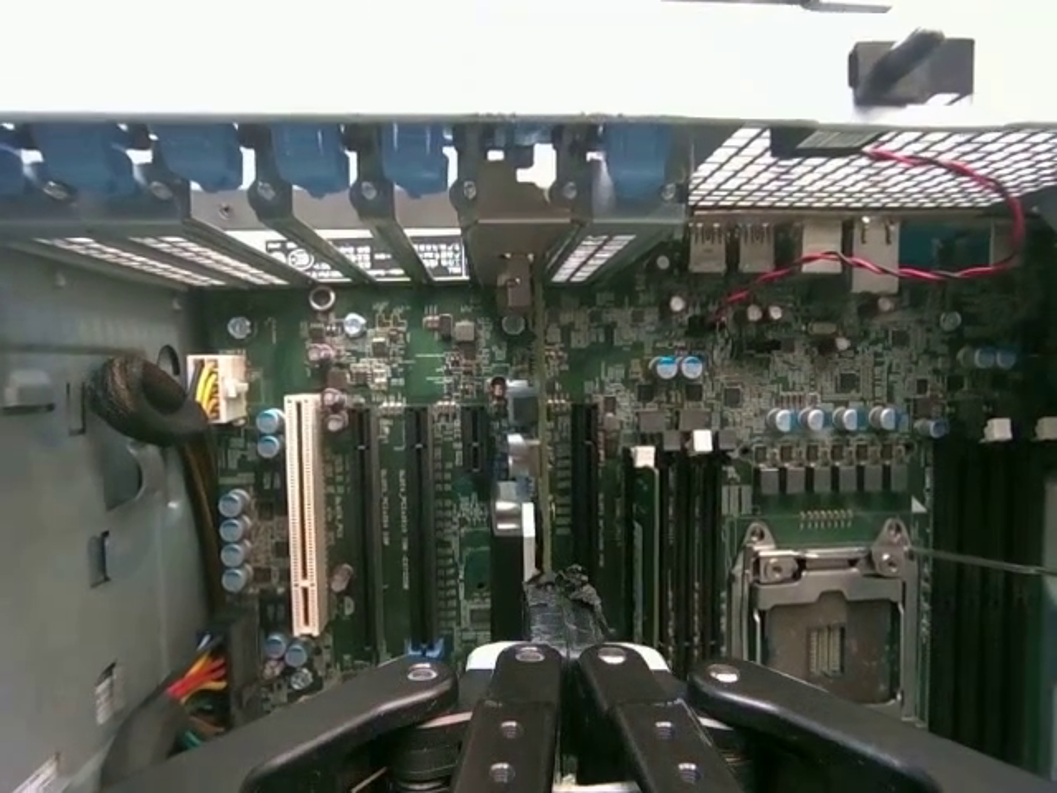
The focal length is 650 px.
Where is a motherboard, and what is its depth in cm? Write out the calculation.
Pixel: (681, 446)
Endpoints: (220, 461), (931, 477)
Apparent size = √((931 - 220)² + (477 - 461)²) = 711 px
True size ≈ 27.3 cm
Distance = focal length · true size / apparent size = 650 · 27.3 / 711 = 25.0 cm
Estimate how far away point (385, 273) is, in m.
0.226
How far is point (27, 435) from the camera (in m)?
0.153
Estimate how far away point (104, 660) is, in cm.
18.1
